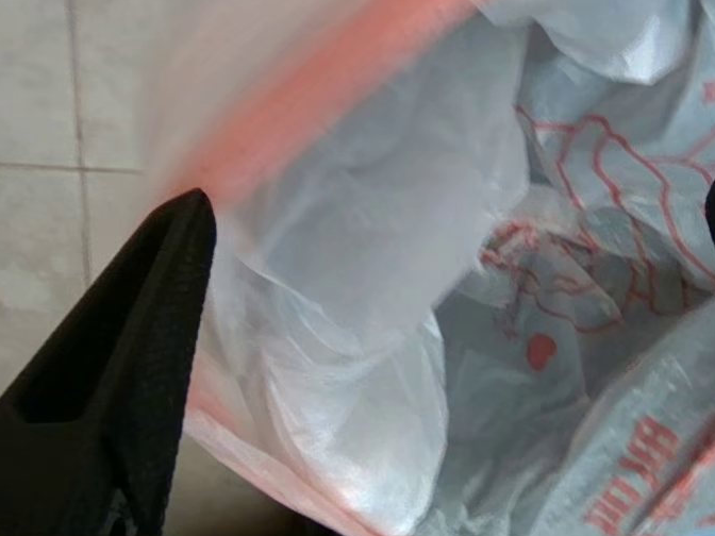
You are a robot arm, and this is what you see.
(1) What's the as-the-crow-flies distance from the surface at (98, 72) to the surface at (235, 506) (cm)?
Solution: Between the surface at (98, 72) and the surface at (235, 506), the distance is 38.2cm.
(2) What's the as-the-crow-flies distance from the surface at (96, 100) to the surface at (32, 271) (cm)?
Solution: Between the surface at (96, 100) and the surface at (32, 271), the distance is 12.7cm.
(3) What's the as-the-crow-flies distance from the surface at (3, 174) to the surface at (63, 5) (cm)?
Solution: Between the surface at (3, 174) and the surface at (63, 5), the distance is 11.0cm.
(4) So which is further, the surface at (235, 506) or the surface at (63, 5)?
Solution: Of the surface at (235, 506) and the surface at (63, 5), the one farther from the camera is the surface at (235, 506).
(5) So how far away from us is the surface at (171, 38) in this picture (cm)?
Solution: The distance from the camera to the surface at (171, 38) is 40.1cm.
